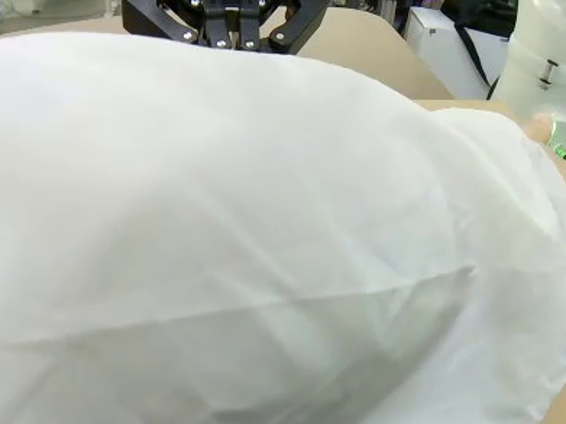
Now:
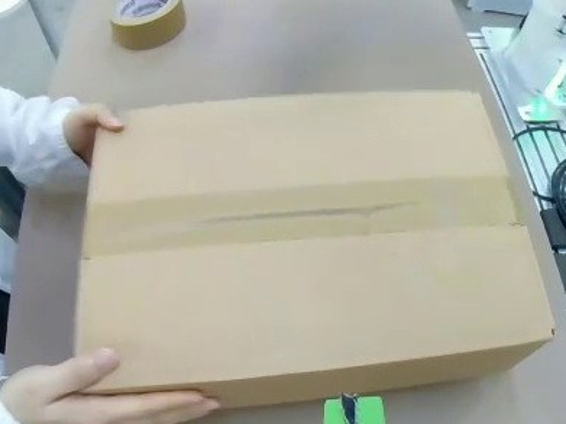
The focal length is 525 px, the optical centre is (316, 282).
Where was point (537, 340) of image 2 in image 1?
out of view
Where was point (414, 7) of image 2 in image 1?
[373, 56]
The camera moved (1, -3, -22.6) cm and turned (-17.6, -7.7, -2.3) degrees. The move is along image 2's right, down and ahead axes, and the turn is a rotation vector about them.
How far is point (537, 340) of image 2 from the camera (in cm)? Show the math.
In image 1: out of view, so can't triangulate
Estimated depth ≈ 39.6 cm
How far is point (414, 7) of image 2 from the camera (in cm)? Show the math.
In image 1: (373, 56)
Lens distortion: too large to triangulate
Estimated depth ≈ 69.9 cm
